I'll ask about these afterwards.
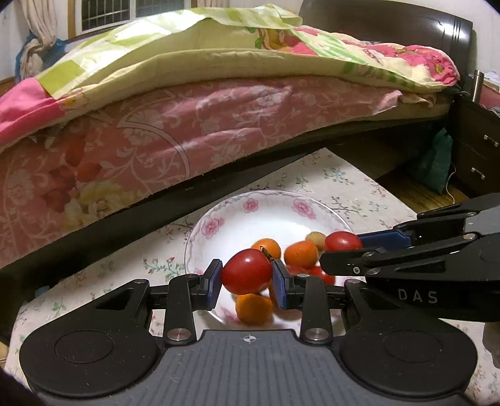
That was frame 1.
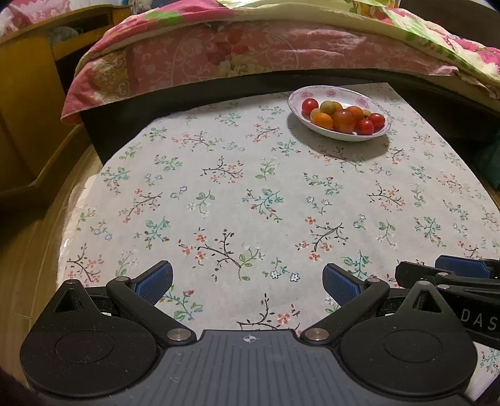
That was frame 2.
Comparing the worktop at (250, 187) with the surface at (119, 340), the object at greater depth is the worktop at (250, 187).
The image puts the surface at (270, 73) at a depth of 39.7 centimeters.
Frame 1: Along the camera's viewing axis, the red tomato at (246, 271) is 13.8 centimeters out.
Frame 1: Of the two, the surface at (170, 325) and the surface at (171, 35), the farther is the surface at (171, 35).
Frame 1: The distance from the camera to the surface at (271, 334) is 6.3 centimeters.
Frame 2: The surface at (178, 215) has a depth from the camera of 26.0 centimeters.
